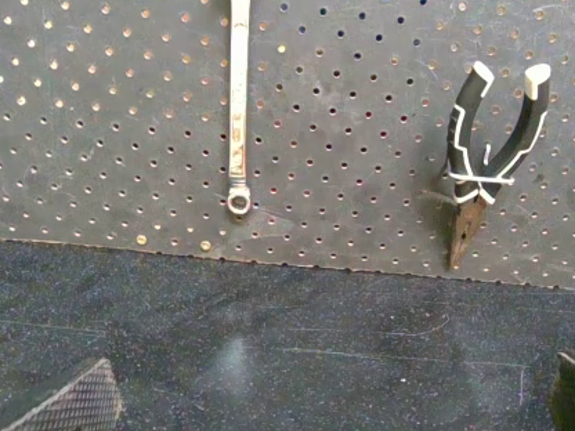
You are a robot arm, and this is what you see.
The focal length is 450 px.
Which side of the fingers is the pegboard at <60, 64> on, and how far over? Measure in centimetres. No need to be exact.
20 to the left
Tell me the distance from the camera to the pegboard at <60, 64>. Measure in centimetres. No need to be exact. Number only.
31
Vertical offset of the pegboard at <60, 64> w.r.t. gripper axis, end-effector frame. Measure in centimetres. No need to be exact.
3 up
